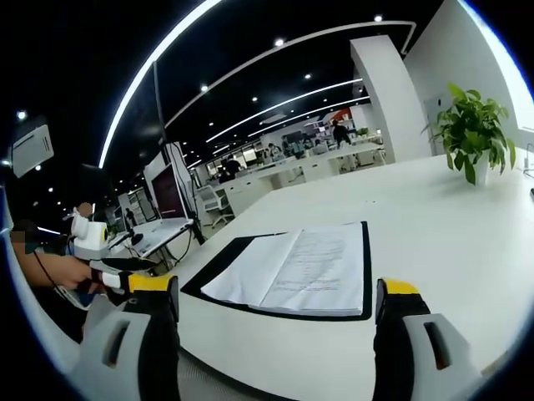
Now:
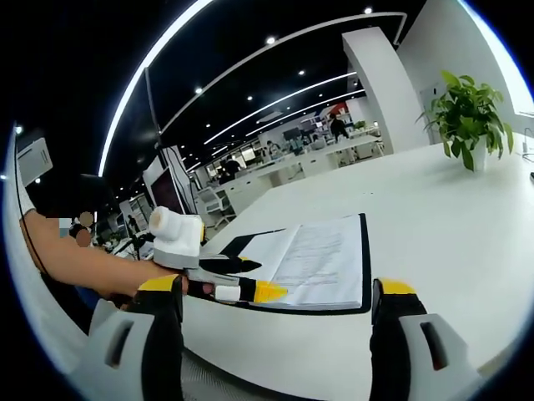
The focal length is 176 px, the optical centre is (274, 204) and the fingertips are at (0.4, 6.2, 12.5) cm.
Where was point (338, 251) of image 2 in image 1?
[339, 258]
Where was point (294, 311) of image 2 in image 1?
[295, 316]
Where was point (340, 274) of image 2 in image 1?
[341, 281]
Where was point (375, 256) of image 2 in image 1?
[375, 264]
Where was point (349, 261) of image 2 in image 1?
[351, 269]
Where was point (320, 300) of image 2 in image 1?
[321, 306]
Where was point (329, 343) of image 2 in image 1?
[330, 348]
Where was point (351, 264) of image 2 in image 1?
[353, 271]
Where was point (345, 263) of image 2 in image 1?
[346, 270]
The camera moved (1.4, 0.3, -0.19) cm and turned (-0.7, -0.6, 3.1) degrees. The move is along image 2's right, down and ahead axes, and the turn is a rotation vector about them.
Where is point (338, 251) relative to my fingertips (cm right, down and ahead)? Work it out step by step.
In image 1: (339, 258)
Lens distortion: small
Without the rotation = (339, 258) rotated by (0.7, 0.6, -3.1) degrees = (344, 252)
Parallax in x = 344 - 338 = 6 px, too small to triangulate
Depth by eye: about 34.3 cm
Right of the camera: about 13.4 cm
Down from the camera: about 10.0 cm
Offset = (right, down, depth) - fingertips = (13.4, 10.0, 34.3) - (0.4, 6.2, 12.5) = (13.0, 3.8, 21.8) cm
Would the fingertips close on that exact spot? no
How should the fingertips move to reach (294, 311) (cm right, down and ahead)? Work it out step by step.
In image 1: (295, 316)
Lens distortion: too large to triangulate
Depth by eye: about 25.9 cm
Right of the camera: about 3.5 cm
Down from the camera: about 18.2 cm
Offset = (right, down, depth) - fingertips = (3.5, 18.2, 25.9) - (0.4, 6.2, 12.5) = (3.1, 12.0, 13.4) cm
Would the fingertips close on that exact spot? no
